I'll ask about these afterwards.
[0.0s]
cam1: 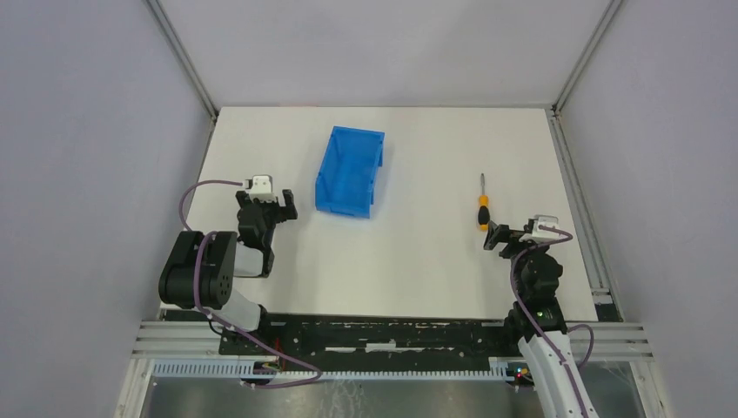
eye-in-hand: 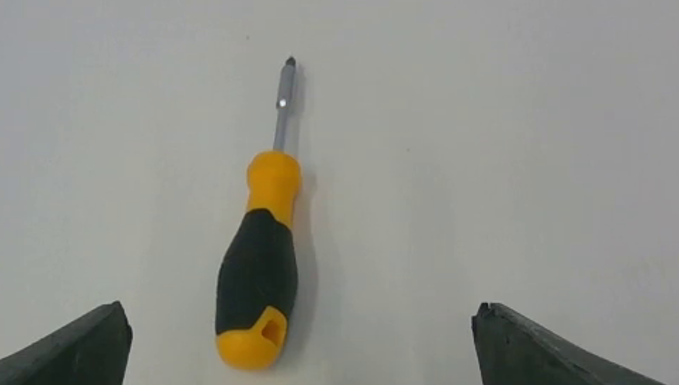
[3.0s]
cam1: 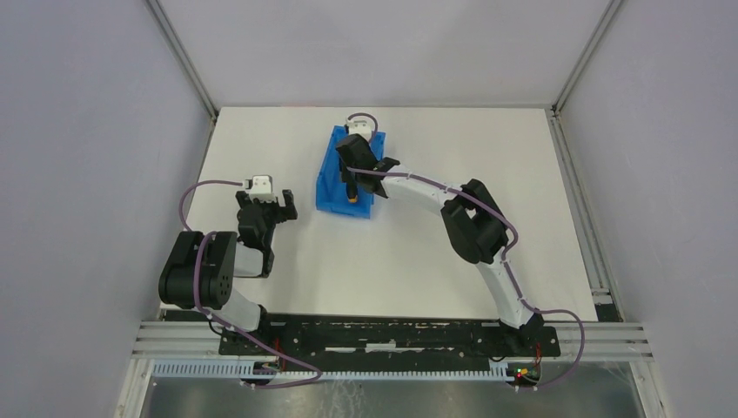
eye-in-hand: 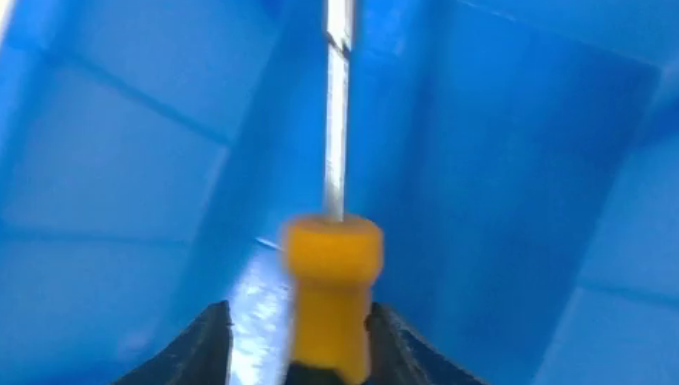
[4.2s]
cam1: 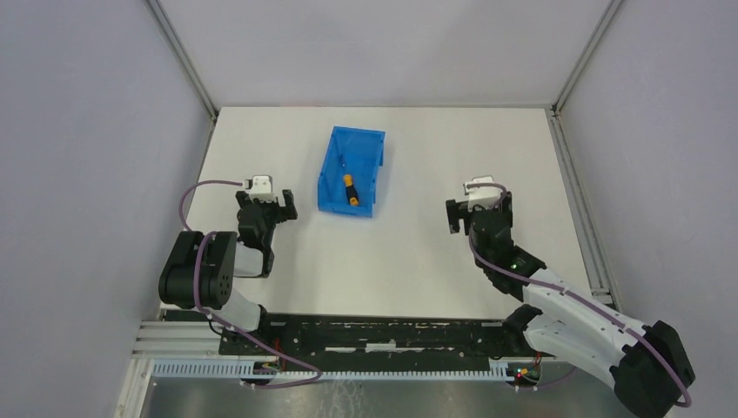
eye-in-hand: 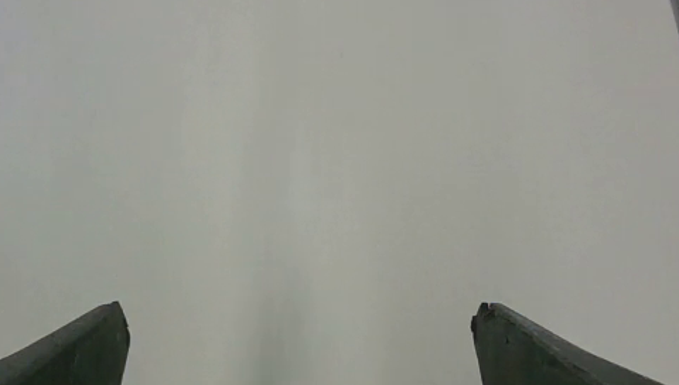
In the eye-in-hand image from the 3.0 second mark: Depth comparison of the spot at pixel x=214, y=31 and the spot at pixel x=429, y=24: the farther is the spot at pixel x=429, y=24.
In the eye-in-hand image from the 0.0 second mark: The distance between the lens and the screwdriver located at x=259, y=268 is 24.4 cm.
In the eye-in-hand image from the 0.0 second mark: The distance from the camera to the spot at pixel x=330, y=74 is 36.0 cm.
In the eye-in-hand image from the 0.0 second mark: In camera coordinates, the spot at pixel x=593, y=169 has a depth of 30.2 cm.
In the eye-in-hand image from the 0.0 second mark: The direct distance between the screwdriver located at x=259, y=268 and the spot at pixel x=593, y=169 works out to 16.9 cm.
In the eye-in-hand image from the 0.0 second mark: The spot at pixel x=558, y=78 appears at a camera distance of 34.2 cm.
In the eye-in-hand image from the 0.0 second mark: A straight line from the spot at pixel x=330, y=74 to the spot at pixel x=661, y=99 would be 17.5 cm long.
